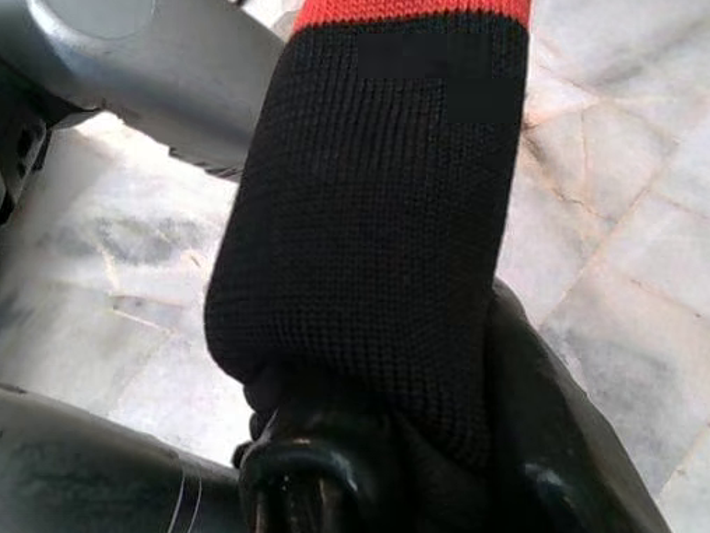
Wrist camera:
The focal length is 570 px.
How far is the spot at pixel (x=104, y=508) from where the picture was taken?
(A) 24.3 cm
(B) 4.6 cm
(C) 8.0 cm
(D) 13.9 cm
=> (A) 24.3 cm
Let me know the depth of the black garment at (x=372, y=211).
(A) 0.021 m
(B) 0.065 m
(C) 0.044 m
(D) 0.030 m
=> (B) 0.065 m
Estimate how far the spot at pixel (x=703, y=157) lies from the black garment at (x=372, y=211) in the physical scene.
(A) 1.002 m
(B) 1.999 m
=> (A) 1.002 m
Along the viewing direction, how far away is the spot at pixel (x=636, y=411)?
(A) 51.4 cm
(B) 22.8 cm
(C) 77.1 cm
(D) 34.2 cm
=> (C) 77.1 cm
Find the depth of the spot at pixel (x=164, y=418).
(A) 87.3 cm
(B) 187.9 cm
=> (A) 87.3 cm
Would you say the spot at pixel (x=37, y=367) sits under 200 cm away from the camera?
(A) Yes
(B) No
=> (A) Yes
